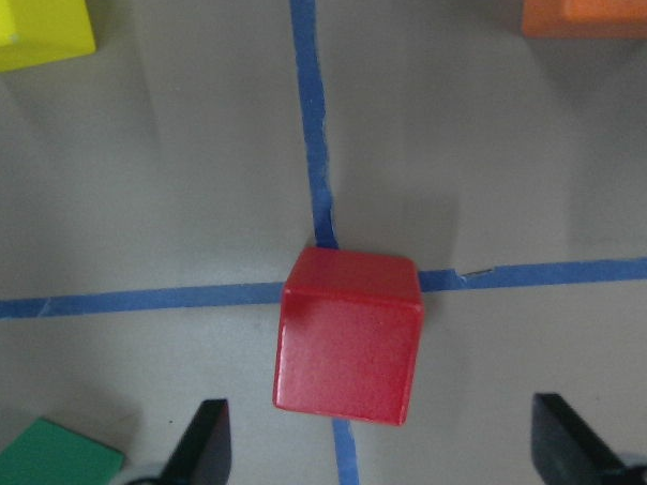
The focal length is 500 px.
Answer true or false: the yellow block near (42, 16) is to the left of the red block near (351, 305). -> true
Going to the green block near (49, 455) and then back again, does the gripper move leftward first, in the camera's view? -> yes
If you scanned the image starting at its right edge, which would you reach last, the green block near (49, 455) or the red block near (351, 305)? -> the green block
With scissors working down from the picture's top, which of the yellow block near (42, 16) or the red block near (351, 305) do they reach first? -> the yellow block
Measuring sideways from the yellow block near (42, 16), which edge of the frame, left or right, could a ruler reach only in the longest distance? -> right
